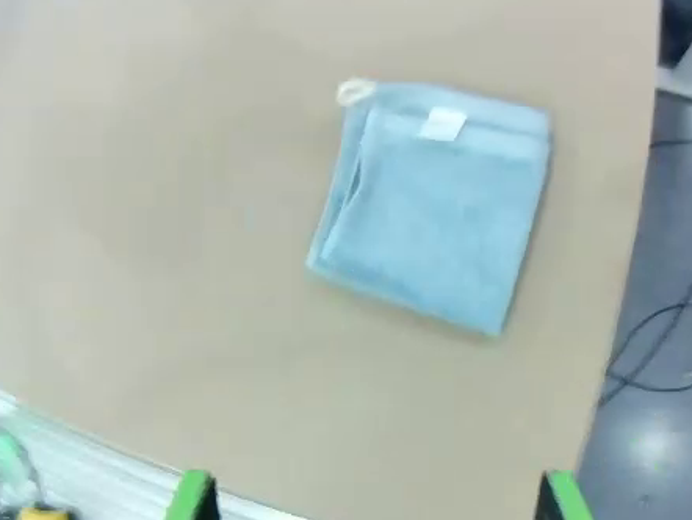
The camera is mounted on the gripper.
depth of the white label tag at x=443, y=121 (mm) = 461
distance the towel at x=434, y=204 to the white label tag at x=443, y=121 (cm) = 7.4
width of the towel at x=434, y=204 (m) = 0.178
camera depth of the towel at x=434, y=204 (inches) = 18.2
